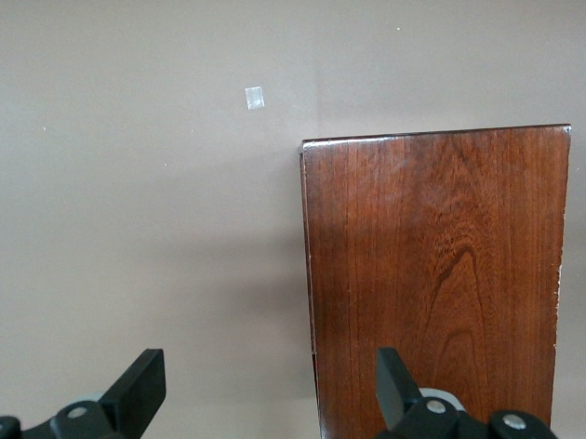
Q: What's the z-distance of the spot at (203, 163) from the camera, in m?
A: About 0.547 meters
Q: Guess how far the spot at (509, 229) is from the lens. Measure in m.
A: About 0.355 meters
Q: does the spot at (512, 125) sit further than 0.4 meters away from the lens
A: Yes
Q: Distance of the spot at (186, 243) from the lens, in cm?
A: About 56.6 centimeters
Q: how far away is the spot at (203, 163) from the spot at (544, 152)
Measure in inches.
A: About 16.9 inches
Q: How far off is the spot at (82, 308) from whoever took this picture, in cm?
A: About 58.0 centimeters
